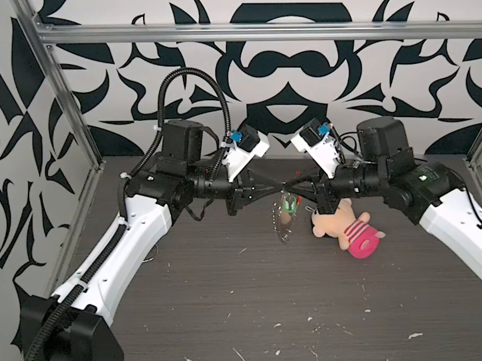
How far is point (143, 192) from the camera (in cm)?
57.2
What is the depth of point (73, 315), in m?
0.46
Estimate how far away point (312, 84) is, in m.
1.10
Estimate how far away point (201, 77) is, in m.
0.60
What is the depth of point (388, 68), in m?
1.07
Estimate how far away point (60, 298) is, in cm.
45.1
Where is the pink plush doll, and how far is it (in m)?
(355, 235), 0.987 m
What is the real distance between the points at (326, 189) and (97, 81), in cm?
77.4
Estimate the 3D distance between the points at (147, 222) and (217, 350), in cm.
45.3
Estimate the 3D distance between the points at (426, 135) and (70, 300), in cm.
109.9
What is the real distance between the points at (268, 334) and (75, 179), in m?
0.70
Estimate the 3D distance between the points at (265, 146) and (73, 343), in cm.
38.4
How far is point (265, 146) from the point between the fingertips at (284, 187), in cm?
10.7
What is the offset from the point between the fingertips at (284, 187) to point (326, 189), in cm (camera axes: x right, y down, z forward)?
6.3, 0.6, -8.8
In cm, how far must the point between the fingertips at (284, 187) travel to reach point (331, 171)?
11.0
